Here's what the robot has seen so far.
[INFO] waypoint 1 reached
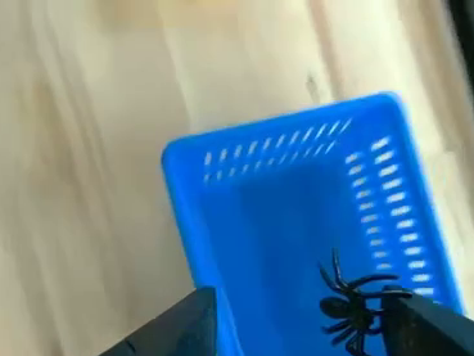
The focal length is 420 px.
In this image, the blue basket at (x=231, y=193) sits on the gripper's left.
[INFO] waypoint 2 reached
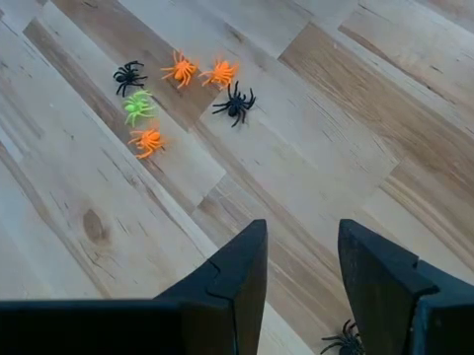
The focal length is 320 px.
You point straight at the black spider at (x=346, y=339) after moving 3.2 cm right and 10.6 cm down.
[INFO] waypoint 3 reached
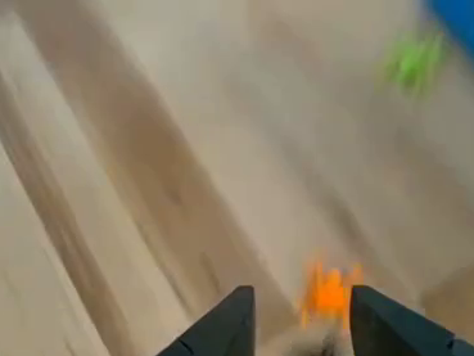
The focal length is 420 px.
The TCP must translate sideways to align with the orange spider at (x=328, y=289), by 1.5 cm right.
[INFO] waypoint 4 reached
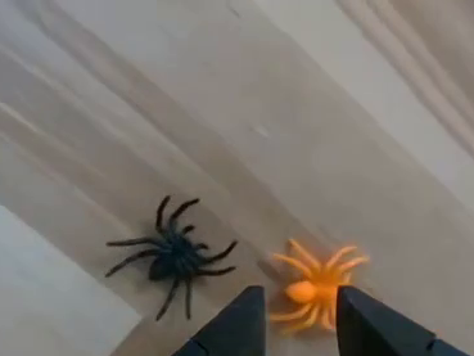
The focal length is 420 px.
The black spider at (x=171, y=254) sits 4.1 cm from the gripper's fingertips.
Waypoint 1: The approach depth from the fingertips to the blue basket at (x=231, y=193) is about 12.7 cm.
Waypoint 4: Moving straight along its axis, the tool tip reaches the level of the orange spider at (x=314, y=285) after 1.3 cm.
